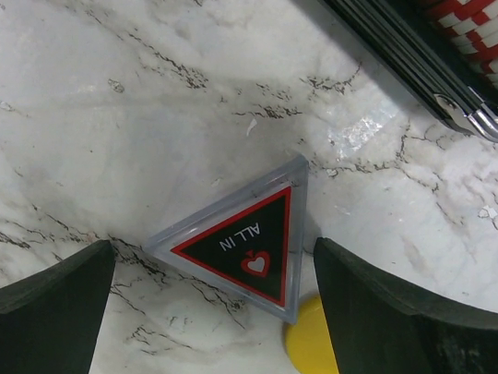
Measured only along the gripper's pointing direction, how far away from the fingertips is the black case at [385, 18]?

0.5 in

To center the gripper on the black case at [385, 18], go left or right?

Right

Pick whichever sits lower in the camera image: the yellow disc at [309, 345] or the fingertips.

The yellow disc at [309, 345]

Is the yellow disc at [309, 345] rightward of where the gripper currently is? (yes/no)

Yes

